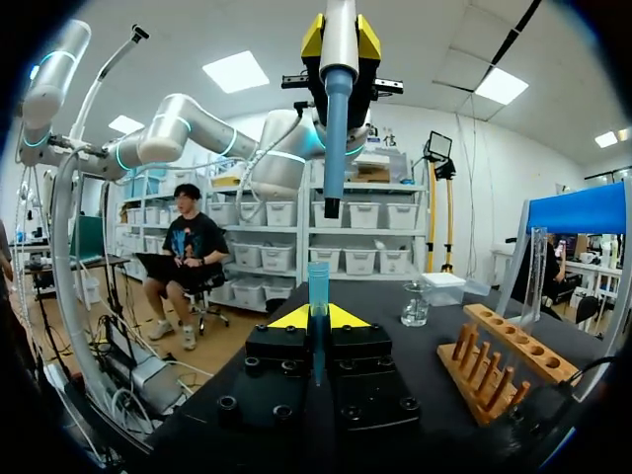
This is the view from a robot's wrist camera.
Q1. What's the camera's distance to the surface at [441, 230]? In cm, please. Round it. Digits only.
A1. 215

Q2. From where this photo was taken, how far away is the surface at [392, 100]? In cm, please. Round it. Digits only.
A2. 220

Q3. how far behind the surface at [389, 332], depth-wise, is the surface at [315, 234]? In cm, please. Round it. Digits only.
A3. 181

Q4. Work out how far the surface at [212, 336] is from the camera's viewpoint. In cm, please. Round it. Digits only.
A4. 147

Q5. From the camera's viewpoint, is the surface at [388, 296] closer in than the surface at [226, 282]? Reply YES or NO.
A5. YES

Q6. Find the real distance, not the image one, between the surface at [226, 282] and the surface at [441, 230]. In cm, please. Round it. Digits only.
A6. 250

